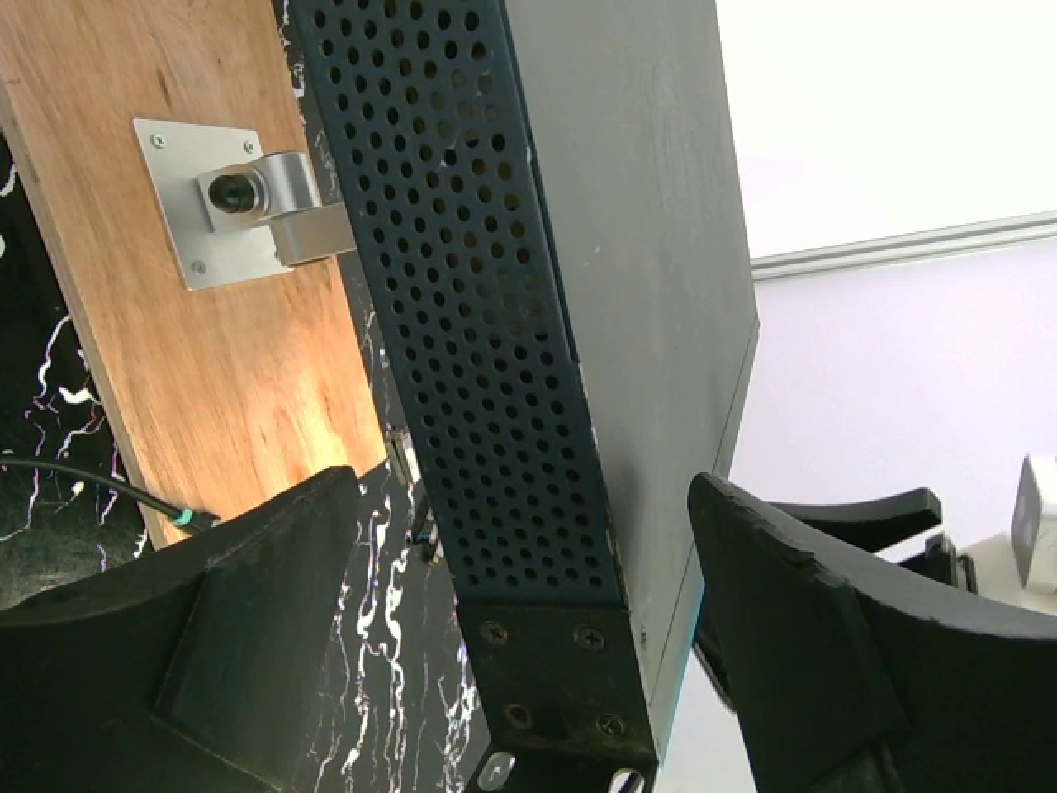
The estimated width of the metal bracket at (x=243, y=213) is 9 cm.
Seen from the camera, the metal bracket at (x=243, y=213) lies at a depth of 39 cm.
